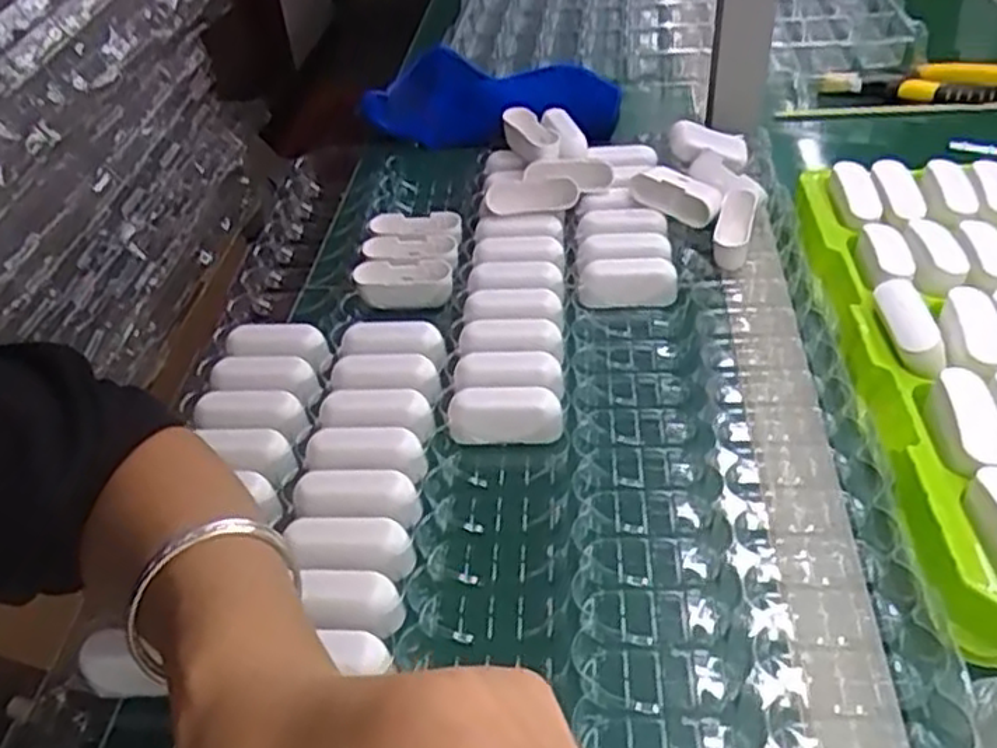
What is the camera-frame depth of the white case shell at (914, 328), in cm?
48.0
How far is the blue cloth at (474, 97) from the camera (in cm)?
75.8
